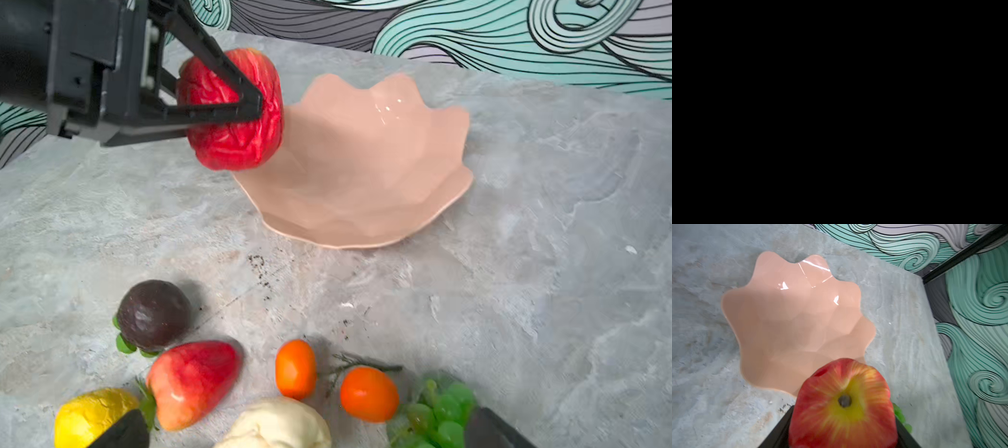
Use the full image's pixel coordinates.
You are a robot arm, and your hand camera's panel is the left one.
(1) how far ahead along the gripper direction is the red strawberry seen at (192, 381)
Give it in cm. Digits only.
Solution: 11.3
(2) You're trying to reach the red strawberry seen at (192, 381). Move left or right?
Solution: left
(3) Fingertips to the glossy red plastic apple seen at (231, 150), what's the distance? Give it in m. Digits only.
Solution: 0.157
